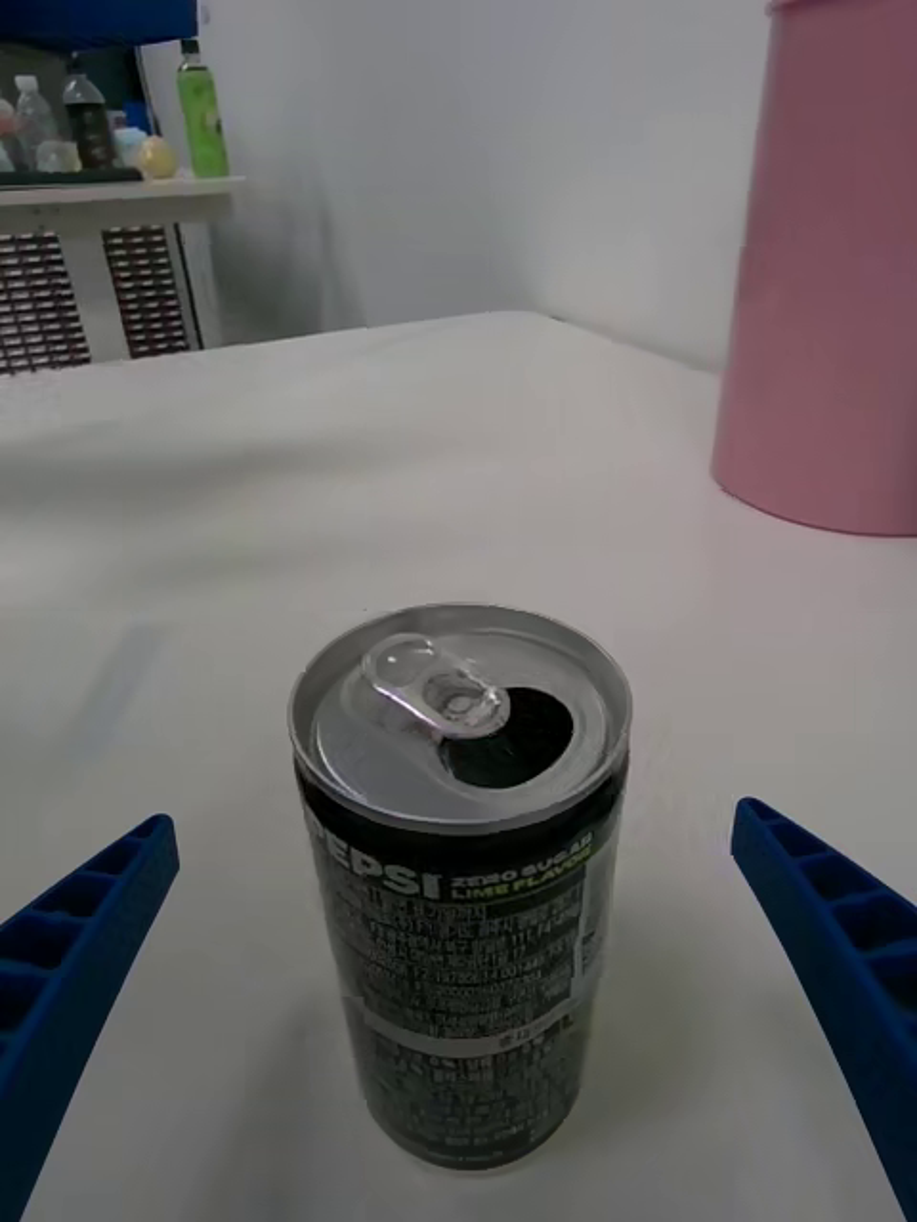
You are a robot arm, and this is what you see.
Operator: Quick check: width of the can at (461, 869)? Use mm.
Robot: 46mm
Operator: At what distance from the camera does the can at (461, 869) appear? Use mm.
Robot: 97mm
